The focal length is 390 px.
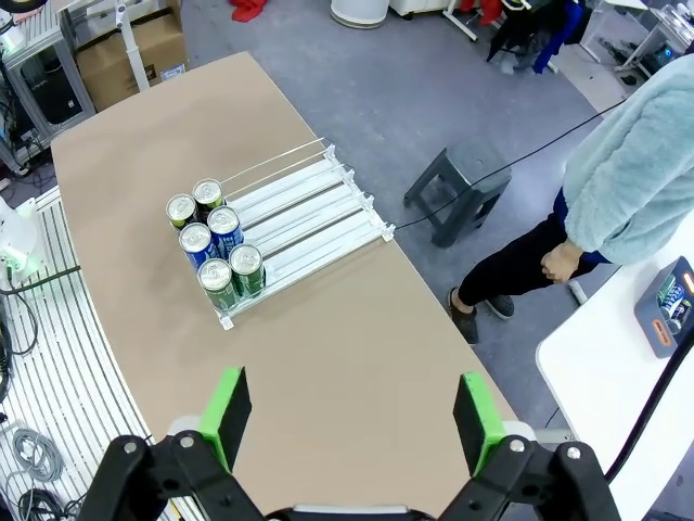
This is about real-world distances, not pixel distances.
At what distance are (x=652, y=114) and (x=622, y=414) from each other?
679mm

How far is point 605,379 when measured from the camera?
0.757m

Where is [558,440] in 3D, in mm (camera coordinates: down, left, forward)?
(480, -597, 908)

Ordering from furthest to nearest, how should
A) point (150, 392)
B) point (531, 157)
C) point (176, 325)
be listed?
point (531, 157)
point (176, 325)
point (150, 392)

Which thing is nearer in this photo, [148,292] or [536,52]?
[148,292]

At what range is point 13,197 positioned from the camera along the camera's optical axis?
154.9 cm

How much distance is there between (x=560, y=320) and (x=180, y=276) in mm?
1829

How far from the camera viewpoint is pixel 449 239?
5.865 feet

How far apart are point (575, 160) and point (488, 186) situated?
0.679 metres

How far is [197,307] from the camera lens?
2.258 feet

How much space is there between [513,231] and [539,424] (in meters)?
1.004

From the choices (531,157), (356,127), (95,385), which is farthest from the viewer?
(531,157)

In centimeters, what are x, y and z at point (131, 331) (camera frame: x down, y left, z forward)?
(11.8, 40.1, 65.1)

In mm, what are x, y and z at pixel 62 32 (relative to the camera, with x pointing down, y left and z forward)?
(-1039, 1247, 1153)

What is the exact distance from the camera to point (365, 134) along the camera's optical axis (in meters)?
2.015

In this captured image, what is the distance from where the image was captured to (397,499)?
610 mm

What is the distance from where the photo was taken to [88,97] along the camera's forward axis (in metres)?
1.519

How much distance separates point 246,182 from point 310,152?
6.31 inches

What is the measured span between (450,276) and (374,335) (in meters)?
1.185

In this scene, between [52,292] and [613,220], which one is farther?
[52,292]

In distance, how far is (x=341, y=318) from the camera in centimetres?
71.8

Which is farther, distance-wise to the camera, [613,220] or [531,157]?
[531,157]

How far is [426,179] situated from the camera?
169.2cm
